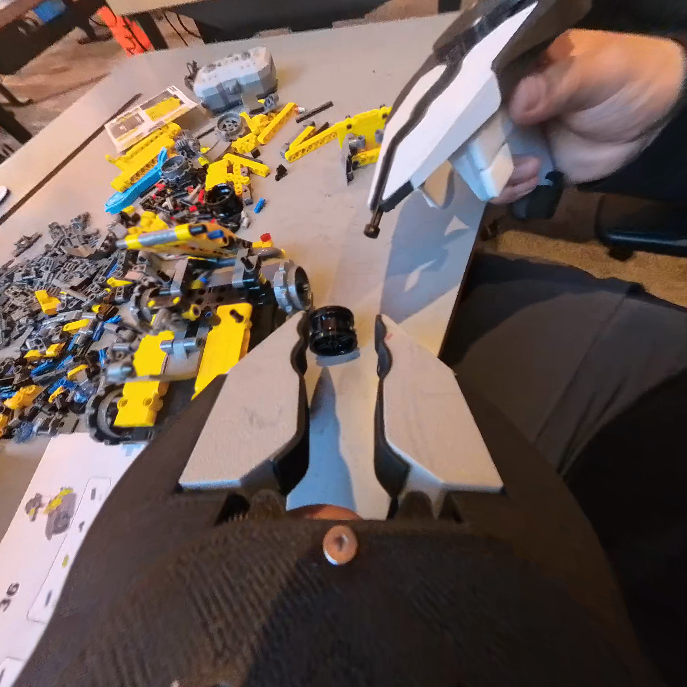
Between the spot at pixel (210, 528) and the spot at pixel (316, 5), which is at greater depth? Answer: The spot at pixel (316, 5).
Compared to the spot at pixel (67, 486), how much farther from the lens is the spot at pixel (496, 354)? Answer: 6.0cm.
What distance separates the spot at pixel (316, 5) from the spot at pixel (67, 486)? Answer: 68.3cm.
Distance of the spot at pixel (210, 528) relative to the spot at pixel (303, 9)? Answer: 69.5cm.
How far is the spot at pixel (559, 288) from me, looking through this camera? Answer: 26.8cm.
What's the distance to the spot at pixel (303, 9) from the camera position? Answer: 45.8cm.
